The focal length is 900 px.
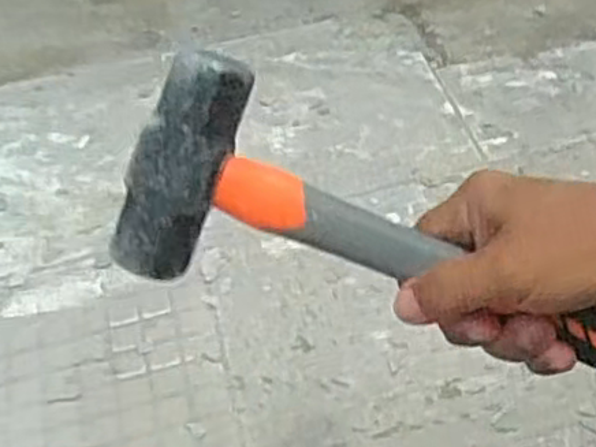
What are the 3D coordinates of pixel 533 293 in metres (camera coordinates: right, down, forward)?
(0.098, 0.029, 0.367)

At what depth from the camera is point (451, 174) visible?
2.936 feet

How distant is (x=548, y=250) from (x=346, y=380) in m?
0.40

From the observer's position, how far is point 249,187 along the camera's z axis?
1.370 ft

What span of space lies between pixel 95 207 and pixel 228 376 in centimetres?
25.3

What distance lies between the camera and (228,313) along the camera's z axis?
0.80 m

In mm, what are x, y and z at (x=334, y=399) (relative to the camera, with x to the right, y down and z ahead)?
(30, 144, 735)

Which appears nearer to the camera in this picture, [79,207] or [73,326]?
[73,326]

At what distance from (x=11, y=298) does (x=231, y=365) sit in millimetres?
221

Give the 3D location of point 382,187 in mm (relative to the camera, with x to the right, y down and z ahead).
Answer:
(84, -36, 891)

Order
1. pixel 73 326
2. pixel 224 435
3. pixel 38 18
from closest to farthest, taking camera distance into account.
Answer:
pixel 224 435 → pixel 73 326 → pixel 38 18

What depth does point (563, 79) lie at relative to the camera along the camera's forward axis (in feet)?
3.26

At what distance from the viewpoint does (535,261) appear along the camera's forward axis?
14.35 inches

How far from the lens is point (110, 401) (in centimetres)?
75.2

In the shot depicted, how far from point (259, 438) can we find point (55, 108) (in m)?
0.49

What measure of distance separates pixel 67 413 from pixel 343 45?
0.55 m

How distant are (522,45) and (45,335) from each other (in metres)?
0.63

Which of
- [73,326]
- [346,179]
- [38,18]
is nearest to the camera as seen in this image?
[73,326]

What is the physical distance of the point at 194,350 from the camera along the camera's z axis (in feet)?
2.56

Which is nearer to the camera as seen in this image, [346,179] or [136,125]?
[346,179]

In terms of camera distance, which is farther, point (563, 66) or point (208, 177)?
point (563, 66)

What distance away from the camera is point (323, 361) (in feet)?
2.50

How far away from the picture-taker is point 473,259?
0.39 metres
